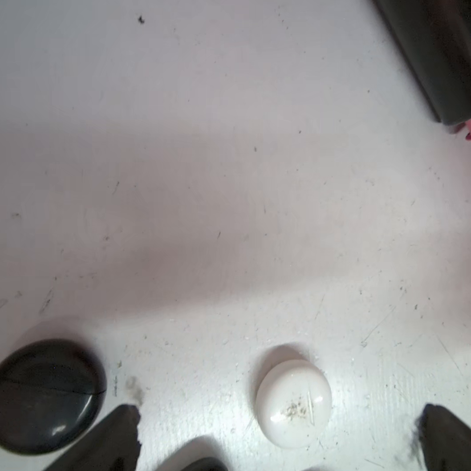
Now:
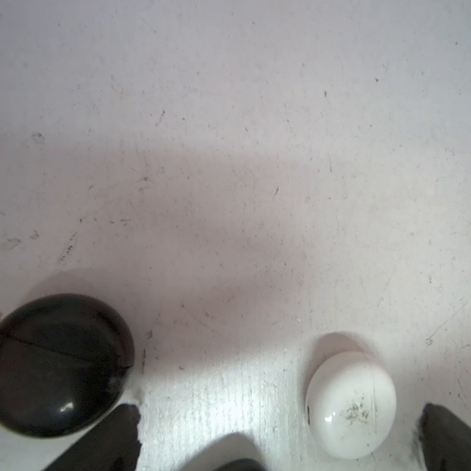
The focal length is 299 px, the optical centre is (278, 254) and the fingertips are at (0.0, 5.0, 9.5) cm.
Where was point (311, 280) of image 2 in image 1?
[255, 304]
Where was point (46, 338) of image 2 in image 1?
[33, 376]
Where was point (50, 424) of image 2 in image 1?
[42, 442]
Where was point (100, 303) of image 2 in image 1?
[76, 344]
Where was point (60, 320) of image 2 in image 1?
[43, 361]
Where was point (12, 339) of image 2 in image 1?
[6, 380]
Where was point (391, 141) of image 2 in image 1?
[316, 180]
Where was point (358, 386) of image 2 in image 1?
[295, 388]
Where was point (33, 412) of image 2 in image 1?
[27, 435]
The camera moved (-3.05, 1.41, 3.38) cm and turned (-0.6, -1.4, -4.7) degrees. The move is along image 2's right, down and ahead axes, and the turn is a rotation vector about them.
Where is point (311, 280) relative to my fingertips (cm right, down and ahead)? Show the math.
Same point in image 1: (255, 304)
Lens distortion: small
Corrected for the turn = (255, 304) rotated by (0.6, 1.4, 4.7) degrees = (258, 299)
Disparity in x = 258 − 311 = -53 px
Pixels from centre = 258 − 278 = -20 px
Depth = (focal length × move right − pixels from centre × move ahead) / disparity = (299 × (-3.05) − (-20) × 3.38) / (-53) = (-911.95 − (-67.6)) / (-53) = -844.35 / (-53) = 15.9 cm
Right of the camera = (x − centre x) × depth / focal length = (311 − 278) × 15.9 / 299 = 1.8 cm
Down from the camera = (y − centre y) × depth / focal length = (280 − 254) × 15.9 / 299 = 1.4 cm
Offset = (right, down, depth) − fingertips = (1.8, 1.4, 15.9) − (0.0, 5.0, 9.5) = (1.8, -3.6, 6.4) cm
If I closed now, would that point be between the fingertips? no
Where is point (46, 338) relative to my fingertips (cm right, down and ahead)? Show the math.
Same point in image 1: (33, 376)
Lens distortion: small, but non-square pixels can throw off triangulation
Estimated depth ≈ 10.8 cm
Right of the camera ≈ -8.4 cm
Down from the camera ≈ 2.8 cm
Offset = (right, down, depth) − fingertips = (-8.4, 2.8, 10.8) − (0.0, 5.0, 9.5) = (-8.4, -2.2, 1.3) cm
If I closed now, would that point be between the fingertips? no
